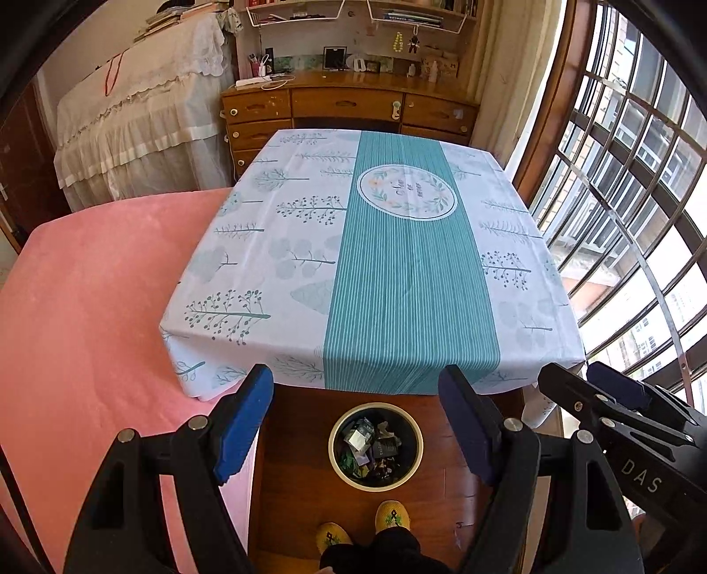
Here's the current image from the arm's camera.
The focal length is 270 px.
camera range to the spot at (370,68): 109.6 cm
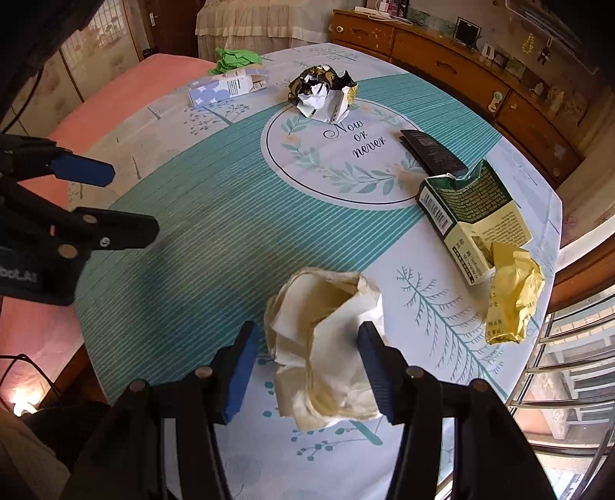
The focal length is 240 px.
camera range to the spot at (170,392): 6.8 cm
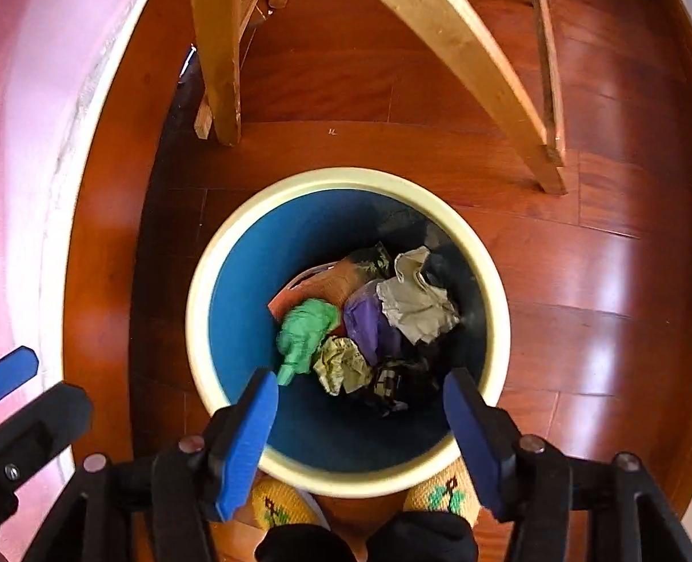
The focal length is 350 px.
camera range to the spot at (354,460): 26.2 cm
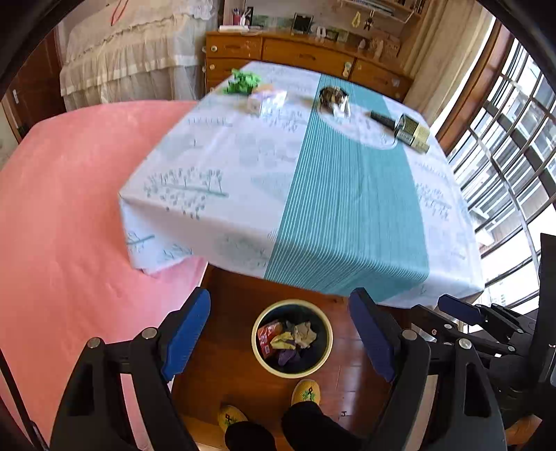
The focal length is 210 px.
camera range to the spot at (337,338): 80.6 cm
